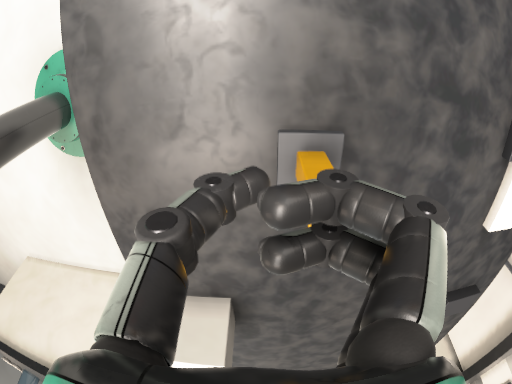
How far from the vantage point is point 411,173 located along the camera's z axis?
10.96 inches

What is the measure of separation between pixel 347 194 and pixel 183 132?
0.217 m

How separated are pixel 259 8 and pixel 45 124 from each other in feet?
3.057

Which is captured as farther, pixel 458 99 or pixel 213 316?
pixel 213 316

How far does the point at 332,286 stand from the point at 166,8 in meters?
0.449

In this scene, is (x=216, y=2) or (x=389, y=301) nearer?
(x=389, y=301)

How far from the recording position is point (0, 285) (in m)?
2.000

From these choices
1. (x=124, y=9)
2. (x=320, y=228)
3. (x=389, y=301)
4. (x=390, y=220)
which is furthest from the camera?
(x=124, y=9)

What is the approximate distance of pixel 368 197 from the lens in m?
0.078

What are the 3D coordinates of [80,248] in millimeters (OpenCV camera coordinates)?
(-1242, 400, 1458)

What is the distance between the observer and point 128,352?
43 mm

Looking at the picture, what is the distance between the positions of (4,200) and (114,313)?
227.1cm

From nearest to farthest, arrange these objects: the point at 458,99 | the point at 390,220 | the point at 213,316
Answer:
the point at 390,220
the point at 458,99
the point at 213,316

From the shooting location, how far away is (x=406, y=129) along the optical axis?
249mm

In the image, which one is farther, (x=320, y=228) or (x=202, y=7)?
(x=202, y=7)

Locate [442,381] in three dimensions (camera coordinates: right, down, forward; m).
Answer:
(0.027, 0.028, 0.022)

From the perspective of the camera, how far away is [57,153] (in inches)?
42.46

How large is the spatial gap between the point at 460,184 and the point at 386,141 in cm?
15.9

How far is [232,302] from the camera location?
0.418 meters

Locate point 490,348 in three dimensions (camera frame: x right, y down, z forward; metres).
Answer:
(1.122, 0.749, 0.659)

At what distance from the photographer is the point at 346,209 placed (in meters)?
0.082

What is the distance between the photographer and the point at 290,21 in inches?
7.78

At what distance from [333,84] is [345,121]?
1.66 inches
